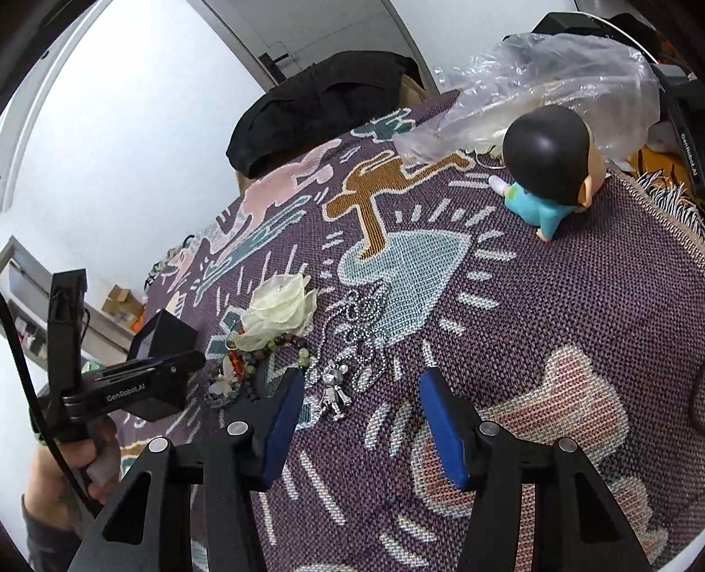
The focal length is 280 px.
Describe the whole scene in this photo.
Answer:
A two-fingered gripper with blue inner pads reaches over a dark purple patterned woven cloth. On the cloth are a pile of beaded and chain jewelry, a pale fabric flower, a small black-haired figurine and a clear plastic bag. Another hand-held gripper is visible at the left, and a black item of fabric lies near the back.
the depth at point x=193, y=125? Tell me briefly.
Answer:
Estimated at 1.293 m.
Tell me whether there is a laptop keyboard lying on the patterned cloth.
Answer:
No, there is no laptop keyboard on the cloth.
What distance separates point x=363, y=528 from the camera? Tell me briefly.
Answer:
Estimated at 0.111 m.
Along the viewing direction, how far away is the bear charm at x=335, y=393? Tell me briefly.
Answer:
Its depth is about 0.169 m.
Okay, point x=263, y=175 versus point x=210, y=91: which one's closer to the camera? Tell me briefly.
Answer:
Point x=263, y=175, by the look of it.
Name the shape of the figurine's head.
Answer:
Round
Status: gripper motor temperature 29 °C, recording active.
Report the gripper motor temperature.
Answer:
29 °C
